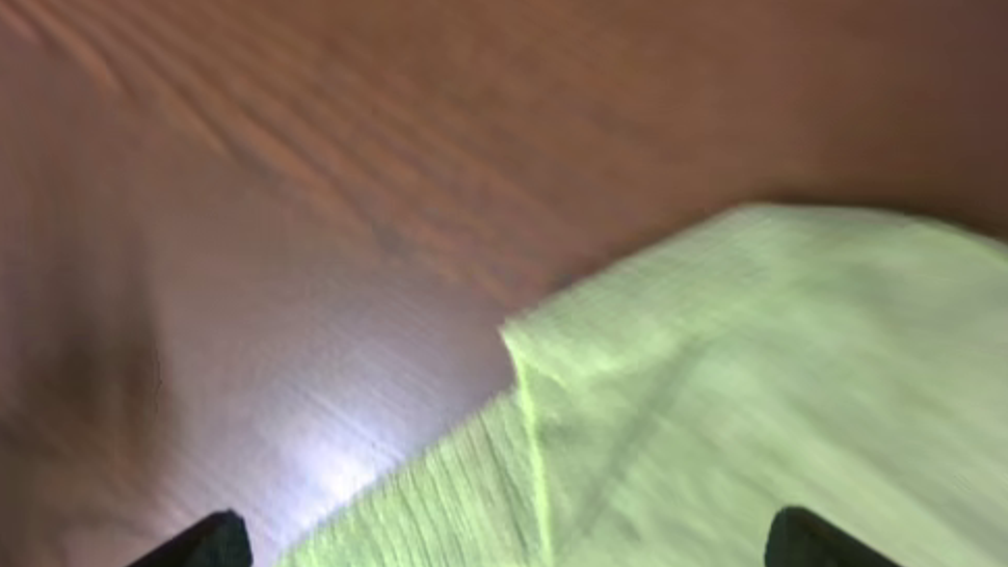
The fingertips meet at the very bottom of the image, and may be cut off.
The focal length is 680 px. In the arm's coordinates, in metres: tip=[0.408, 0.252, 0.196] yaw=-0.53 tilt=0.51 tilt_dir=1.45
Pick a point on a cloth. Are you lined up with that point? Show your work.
Cloth: at (834, 360)
Spot straight below the gripper: (598, 414)
Gap right in the image ≈ 0.090 m
Gap up in the image ≈ 0.025 m
Image right, in the arm's axes = (cos(yaw), sin(yaw)) = (cos(-0.53), sin(-0.53)) = (0.863, -0.506)
Image up, in the arm's axes = (-sin(yaw), cos(yaw)) = (0.506, 0.863)
Move = gap right · image right + gap up · image up = 0.090 · (0.863, -0.506) + 0.025 · (0.506, 0.863) = (0.090, -0.024) m
Target = tip + move = (0.408, 0.252) + (0.090, -0.024) = (0.498, 0.228) m
Distance to move = √(0.090² + (-0.024)²) = 0.093 m
Lined up (within 0.02 m)? 0.093 ≥ 0.02, so no
